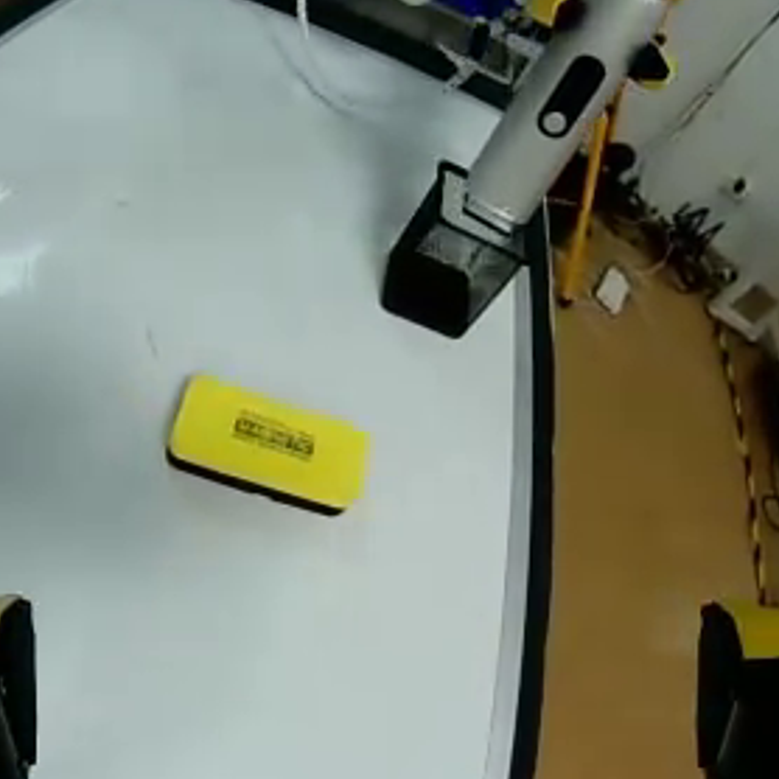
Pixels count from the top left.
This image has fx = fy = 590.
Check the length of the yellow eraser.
10.8 centimetres
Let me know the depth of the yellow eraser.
31.6 centimetres
